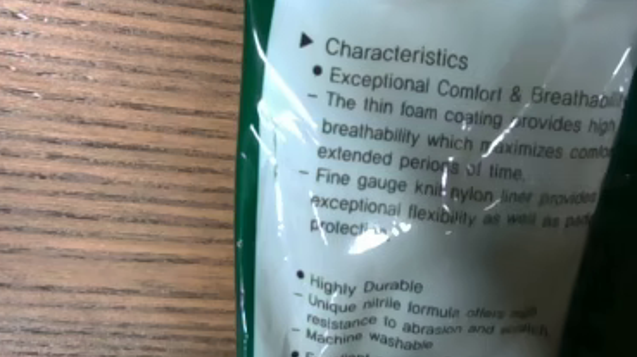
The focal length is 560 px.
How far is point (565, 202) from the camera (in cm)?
8.0
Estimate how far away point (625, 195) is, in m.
0.08
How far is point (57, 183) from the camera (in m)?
0.09
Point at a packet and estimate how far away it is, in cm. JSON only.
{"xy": [447, 11], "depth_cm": 7.2}
